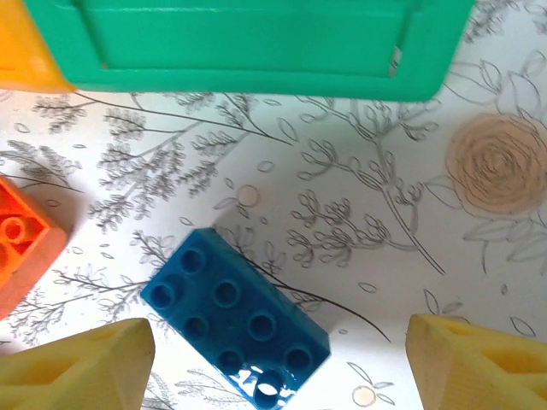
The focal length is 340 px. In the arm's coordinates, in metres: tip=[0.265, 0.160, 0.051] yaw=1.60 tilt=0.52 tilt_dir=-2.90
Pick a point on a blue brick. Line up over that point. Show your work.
Blue brick: at (225, 307)
Spot straight below the gripper: (286, 315)
Gap right in the image ≈ -0.020 m
Gap up in the image ≈ 0.003 m
Image right, in the arm's axes = (cos(yaw), sin(yaw)) = (cos(1.60), sin(1.60)) = (-0.029, 1.000)
Image up, in the arm's axes = (-sin(yaw), cos(yaw)) = (-1.000, -0.029)
Move = gap right × image right + gap up × image up = -0.020 × (-0.029, 1.000) + 0.003 × (-1.000, -0.029) = (-0.002, -0.020) m
New position = tip + move = (0.265, 0.160) + (-0.002, -0.020) = (0.263, 0.140) m
Length of the move = √((-0.002)² + (-0.020)²) = 0.02010 m
Already lined up (within 0.02 m)? 0.02010 ≥ 0.02, so no
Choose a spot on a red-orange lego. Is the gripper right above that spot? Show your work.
Red-orange lego: at (32, 241)
Spot straight below the gripper: (286, 315)
Gap right in the image ≈ -0.099 m
Gap up in the image ≈ 0.026 m
Image right, in the arm's axes = (cos(yaw), sin(yaw)) = (cos(1.60), sin(1.60)) = (-0.029, 1.000)
Image up, in the arm's axes = (-sin(yaw), cos(yaw)) = (-1.000, -0.029)
Move = gap right × image right + gap up × image up = -0.099 × (-0.029, 1.000) + 0.026 × (-1.000, -0.029) = (-0.023, -0.100) m
New position = tip + move = (0.265, 0.160) + (-0.023, -0.100) = (0.242, 0.060) m
Length of the move = √((-0.023)² + (-0.100)²) = 0.103 m
Lined up (within 0.02 m)? 0.103 ≥ 0.02, so no
